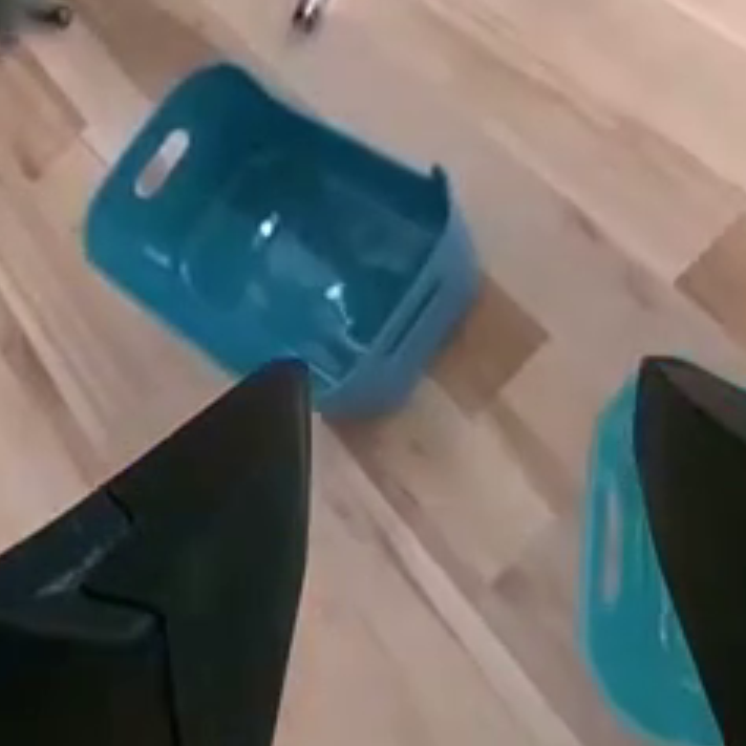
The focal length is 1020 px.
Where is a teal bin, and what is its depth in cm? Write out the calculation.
Position in the image: (269, 234)
Endpoints: (223, 367), (340, 133)
Apparent size = √((340 - 223)² + (367 - 133)²) = 262 px
True size ≈ 10.7 cm
Distance from the camera = focal length · true size / apparent size = 1020 · 10.7 / 262 = 41.7 cm
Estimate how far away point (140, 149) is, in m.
0.44
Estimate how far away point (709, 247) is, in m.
0.38
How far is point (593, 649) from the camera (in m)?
0.28
